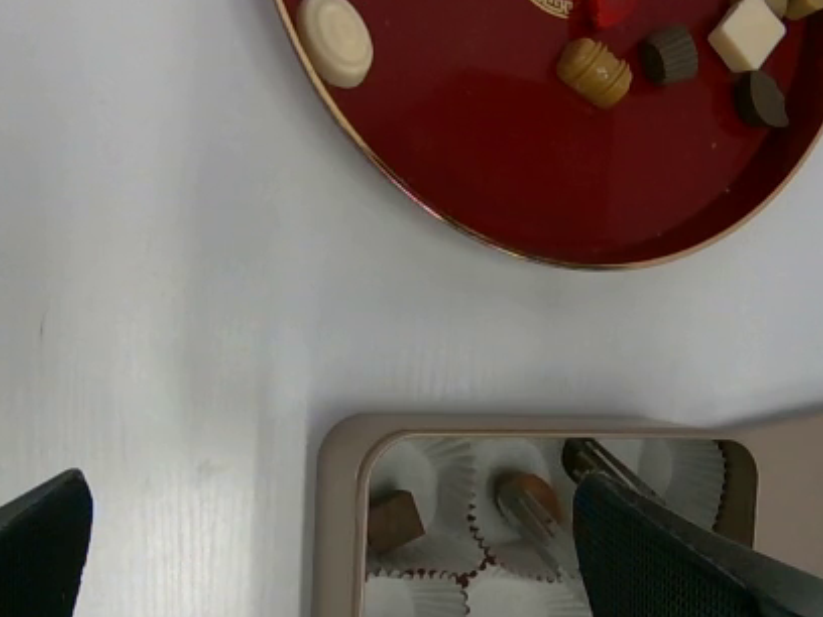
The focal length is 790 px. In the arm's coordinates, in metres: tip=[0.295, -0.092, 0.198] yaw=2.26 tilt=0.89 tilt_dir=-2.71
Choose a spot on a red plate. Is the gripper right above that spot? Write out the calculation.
Red plate: at (460, 111)
Going straight down, the gripper lands at: (203, 430)
Offset right in the image ≈ 0.109 m
Offset up in the image ≈ 0.137 m
Image right, in the arm's axes = (cos(yaw), sin(yaw)) = (cos(2.26), sin(2.26)) = (-0.636, 0.772)
Image up, in the arm's axes = (-sin(yaw), cos(yaw)) = (-0.772, -0.636)
Move = offset right * image right + offset up * image up = 0.109 * (-0.636, 0.772) + 0.137 * (-0.772, -0.636) = (-0.175, -0.003) m
Target = tip + move = (0.295, -0.092) + (-0.175, -0.003) = (0.120, -0.095) m
Distance to move = sqrt((-0.175)^2 + (-0.003)^2) = 0.175 m
Lined up (within 0.02 m)? 0.175 >= 0.02, so no
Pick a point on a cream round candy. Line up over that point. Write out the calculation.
Cream round candy: at (335, 41)
Going straight down, the gripper lands at: (203, 430)
Offset right in the image ≈ 0.048 m
Offset up in the image ≈ 0.155 m
Image right, in the arm's axes = (cos(yaw), sin(yaw)) = (cos(2.26), sin(2.26)) = (-0.636, 0.772)
Image up, in the arm's axes = (-sin(yaw), cos(yaw)) = (-0.772, -0.636)
Move = offset right * image right + offset up * image up = 0.048 * (-0.636, 0.772) + 0.155 * (-0.772, -0.636) = (-0.150, -0.062) m
Target = tip + move = (0.295, -0.092) + (-0.150, -0.062) = (0.145, -0.154) m
Distance to move = sqrt((-0.150)^2 + (-0.062)^2) = 0.162 m
Already lined up (within 0.02 m)? 0.162 >= 0.02, so no
